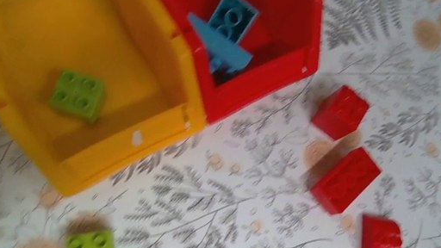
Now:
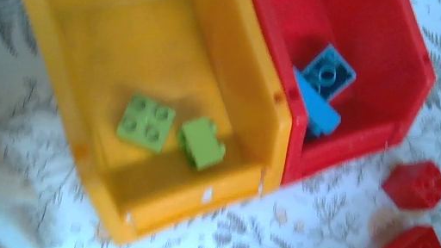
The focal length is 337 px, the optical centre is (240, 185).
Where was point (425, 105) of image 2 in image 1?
[341, 43]
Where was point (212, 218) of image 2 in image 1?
[148, 171]
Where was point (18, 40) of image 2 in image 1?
out of view
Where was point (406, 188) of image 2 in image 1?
[328, 114]
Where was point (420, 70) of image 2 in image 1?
out of view
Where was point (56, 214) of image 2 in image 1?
out of view
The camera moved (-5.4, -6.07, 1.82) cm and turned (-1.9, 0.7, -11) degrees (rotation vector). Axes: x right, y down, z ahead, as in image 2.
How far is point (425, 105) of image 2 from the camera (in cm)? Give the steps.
Same point in image 1: (341, 43)
Lens distortion: small
With the camera's turn undone = (341, 43) rotated by (1.9, -0.7, 11) degrees = (364, 52)
Disparity in x = 364 - 425 = -61 px
Pixels from centre = 364 - 240 = 124 px
Depth = (focal length * move right - pixels from centre * move ahead) / disparity = (337 * (-5.4) - 124 * 1.82) / (-61) = (-1819.8 - 225.68) / (-61) = -2045.48 / (-61) = 33.5 cm
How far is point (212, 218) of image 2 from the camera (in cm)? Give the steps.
Same point in image 1: (148, 171)
Lens distortion: small
With the camera's turn undone = (148, 171) rotated by (1.9, -0.7, 11) degrees = (149, 142)
Disparity in y = 142 - 218 = -76 px
Pixels from centre = 142 - 185 = -43 px
Depth = (focal length * move down - pixels from centre * move ahead) / disparity = (337 * (-6.07) - (-43) * 1.82) / (-76) = (-2045.59 - (-78.26)) / (-76) = -1967.33 / (-76) = 25.9 cm
